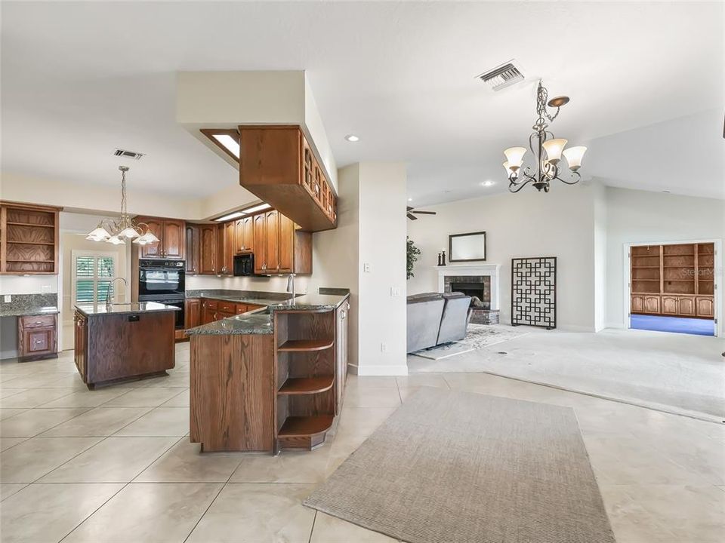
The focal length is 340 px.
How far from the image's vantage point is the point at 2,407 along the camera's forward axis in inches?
126

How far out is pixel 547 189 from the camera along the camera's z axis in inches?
139

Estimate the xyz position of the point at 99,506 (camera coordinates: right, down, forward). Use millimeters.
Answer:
(-1385, 1238, 1814)

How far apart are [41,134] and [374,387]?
14.1 ft

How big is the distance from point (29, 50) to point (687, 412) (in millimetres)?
5642

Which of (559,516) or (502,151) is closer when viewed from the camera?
(559,516)

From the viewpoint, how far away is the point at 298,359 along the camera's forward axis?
2.87m

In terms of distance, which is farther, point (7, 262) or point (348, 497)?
point (7, 262)

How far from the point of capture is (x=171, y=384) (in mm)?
3941

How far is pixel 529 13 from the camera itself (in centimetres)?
190

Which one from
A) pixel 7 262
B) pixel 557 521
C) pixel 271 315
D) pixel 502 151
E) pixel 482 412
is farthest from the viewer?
pixel 7 262

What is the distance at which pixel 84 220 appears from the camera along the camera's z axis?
21.3ft

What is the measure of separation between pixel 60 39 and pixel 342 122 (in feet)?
6.51

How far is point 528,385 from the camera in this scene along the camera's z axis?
3.82m

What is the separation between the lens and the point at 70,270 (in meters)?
8.35

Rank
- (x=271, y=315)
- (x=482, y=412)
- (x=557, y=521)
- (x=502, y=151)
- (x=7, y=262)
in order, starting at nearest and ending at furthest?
(x=557, y=521), (x=271, y=315), (x=482, y=412), (x=502, y=151), (x=7, y=262)

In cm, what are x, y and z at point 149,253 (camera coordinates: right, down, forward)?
(-375, -33, 607)

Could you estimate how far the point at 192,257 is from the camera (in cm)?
675

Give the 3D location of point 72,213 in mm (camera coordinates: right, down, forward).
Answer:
(-4751, -960, 5656)

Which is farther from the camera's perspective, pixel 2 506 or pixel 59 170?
pixel 59 170

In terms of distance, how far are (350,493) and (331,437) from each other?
2.40 feet

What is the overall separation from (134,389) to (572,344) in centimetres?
650

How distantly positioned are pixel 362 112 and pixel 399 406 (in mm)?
2679
